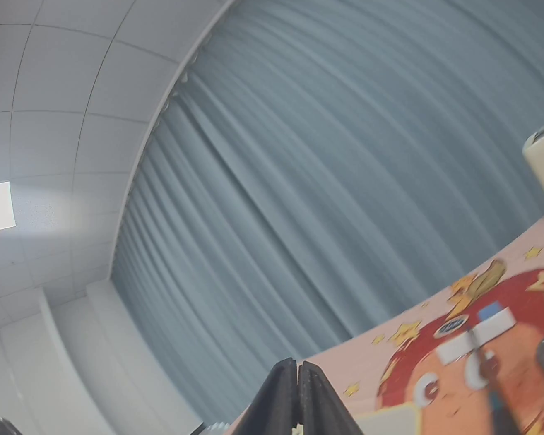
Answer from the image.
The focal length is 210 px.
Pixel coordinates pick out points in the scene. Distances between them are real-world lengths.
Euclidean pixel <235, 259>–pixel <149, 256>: 1330 mm.
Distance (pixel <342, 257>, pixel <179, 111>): 1680 mm.
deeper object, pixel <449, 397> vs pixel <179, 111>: Pixel <179, 111>.
